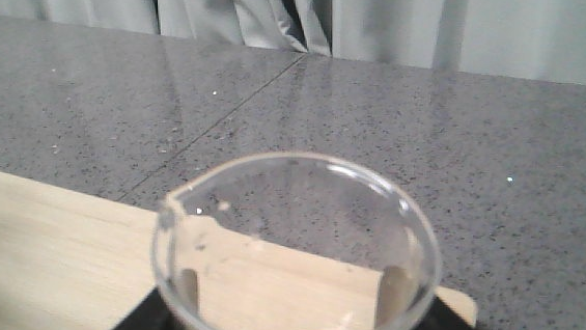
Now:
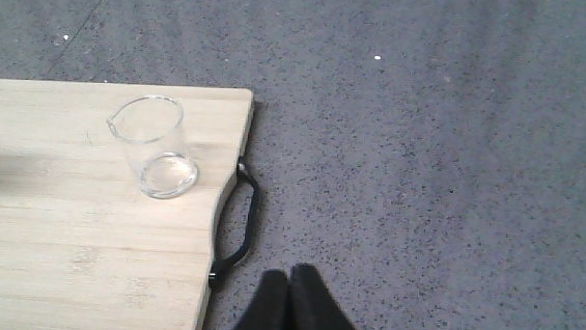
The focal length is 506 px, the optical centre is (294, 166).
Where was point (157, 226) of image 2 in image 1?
out of view
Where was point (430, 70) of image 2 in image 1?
out of view
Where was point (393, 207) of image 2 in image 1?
out of view
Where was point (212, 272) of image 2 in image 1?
out of view
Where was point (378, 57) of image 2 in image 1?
out of view
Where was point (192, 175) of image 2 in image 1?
out of view
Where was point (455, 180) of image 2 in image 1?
out of view
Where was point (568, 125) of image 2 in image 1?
out of view
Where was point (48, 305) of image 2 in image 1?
out of view
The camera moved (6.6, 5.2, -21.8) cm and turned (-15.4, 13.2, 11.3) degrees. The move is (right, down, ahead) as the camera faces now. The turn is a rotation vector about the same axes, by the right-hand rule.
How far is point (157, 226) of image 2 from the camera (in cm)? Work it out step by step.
Same point in image 1: out of view, so can't triangulate
Depth ≈ 35.0 cm
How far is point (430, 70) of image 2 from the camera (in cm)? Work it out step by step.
Same point in image 1: out of view, so can't triangulate
Depth ≈ 49.3 cm
